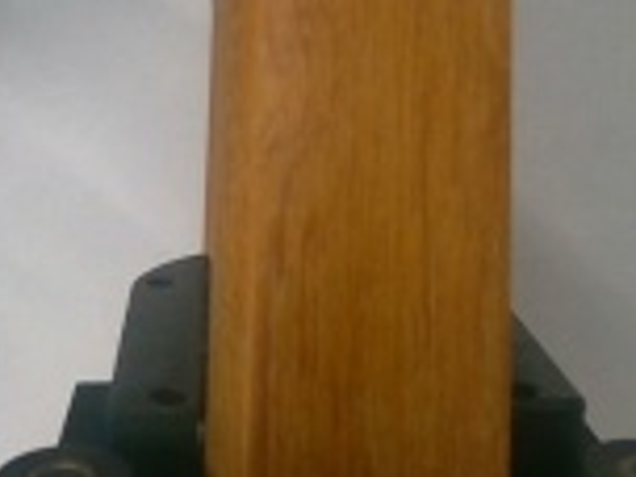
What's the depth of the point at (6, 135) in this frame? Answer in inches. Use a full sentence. Looking through the camera, the point at (6, 135) is about 8.6 inches away.
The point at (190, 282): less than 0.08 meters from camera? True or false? False.
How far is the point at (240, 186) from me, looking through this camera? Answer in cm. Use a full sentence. The estimated depth of the point at (240, 186) from the camera is 7.1 centimeters.
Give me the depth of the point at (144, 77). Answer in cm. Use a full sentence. In camera coordinates, the point at (144, 77) has a depth of 20.9 centimeters.
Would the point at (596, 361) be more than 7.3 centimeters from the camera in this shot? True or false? True.
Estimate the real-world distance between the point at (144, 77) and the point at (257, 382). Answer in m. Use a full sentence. The direct distance between the point at (144, 77) and the point at (257, 382) works out to 0.153 meters.
